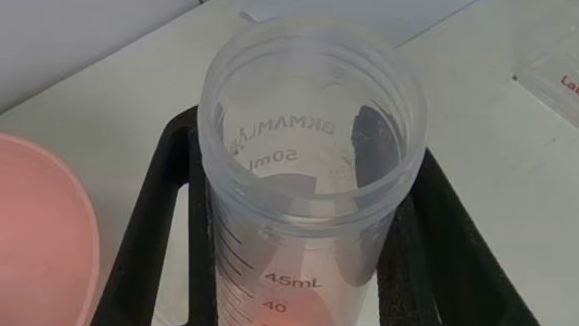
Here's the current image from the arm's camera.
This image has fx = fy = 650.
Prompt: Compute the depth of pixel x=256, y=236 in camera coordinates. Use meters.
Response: 0.10

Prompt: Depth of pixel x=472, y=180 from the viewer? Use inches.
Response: 14

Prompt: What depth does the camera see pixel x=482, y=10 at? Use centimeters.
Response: 42

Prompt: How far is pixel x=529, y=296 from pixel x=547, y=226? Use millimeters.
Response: 40

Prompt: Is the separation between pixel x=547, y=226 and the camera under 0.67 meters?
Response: Yep

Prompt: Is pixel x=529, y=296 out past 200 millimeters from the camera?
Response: Yep

